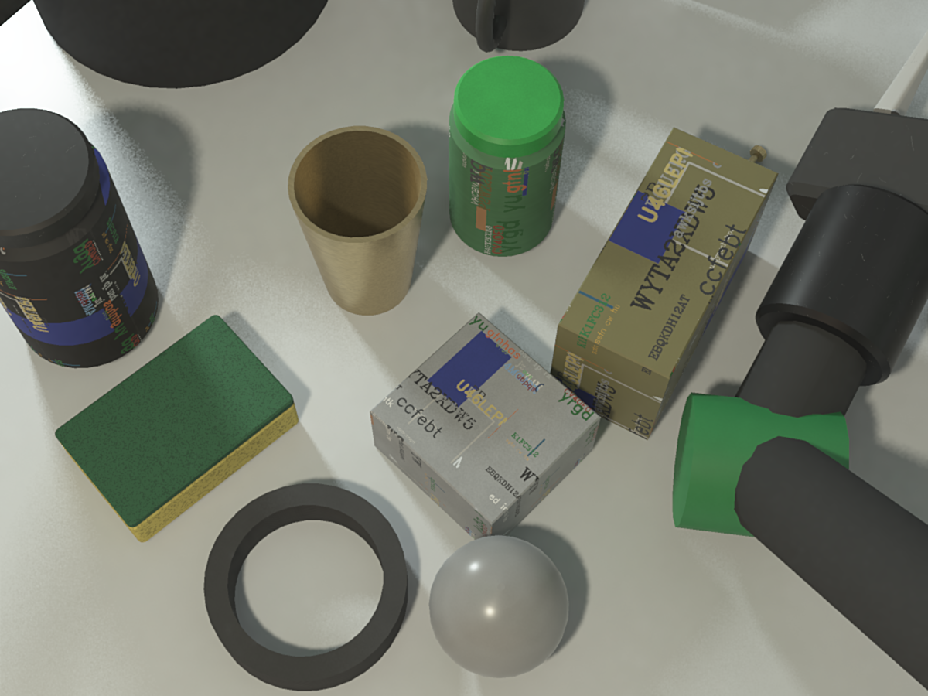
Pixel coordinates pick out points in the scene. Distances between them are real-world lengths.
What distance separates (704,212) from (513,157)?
102 mm

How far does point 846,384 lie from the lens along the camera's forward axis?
2.055 ft

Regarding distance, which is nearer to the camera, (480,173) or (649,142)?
(480,173)

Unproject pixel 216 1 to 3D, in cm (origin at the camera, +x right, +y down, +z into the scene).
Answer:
(-14.0, -19.5, 73.4)

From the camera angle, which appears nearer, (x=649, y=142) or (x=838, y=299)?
(x=838, y=299)

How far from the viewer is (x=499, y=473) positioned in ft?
2.09

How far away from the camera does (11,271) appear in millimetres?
610

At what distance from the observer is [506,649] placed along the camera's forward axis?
592mm

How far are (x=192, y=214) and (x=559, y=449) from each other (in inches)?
10.50

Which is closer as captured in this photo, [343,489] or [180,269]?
[343,489]

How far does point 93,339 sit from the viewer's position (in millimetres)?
681

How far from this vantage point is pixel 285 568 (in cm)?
66.3

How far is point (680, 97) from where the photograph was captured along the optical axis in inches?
31.33

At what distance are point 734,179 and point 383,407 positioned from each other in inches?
8.53

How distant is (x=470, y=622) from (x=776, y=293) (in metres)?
0.22

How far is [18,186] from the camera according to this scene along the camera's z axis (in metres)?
0.60

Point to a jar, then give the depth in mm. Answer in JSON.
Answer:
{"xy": [505, 155], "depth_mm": 653}

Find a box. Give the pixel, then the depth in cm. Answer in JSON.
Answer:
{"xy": [483, 429], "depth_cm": 64.7}

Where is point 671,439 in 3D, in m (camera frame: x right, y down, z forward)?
(0.111, 0.049, 0.697)
